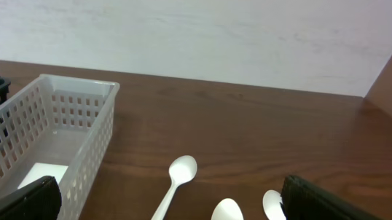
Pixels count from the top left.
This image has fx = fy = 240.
fingertips to the spoon at 176,186 under 50 cm?
Yes.
how far do I still have to push forward to be even with the white basket at 23,134
Give it in cm.
22.0
Operator question: is the white basket at 23,134 on the right of the gripper?
No.
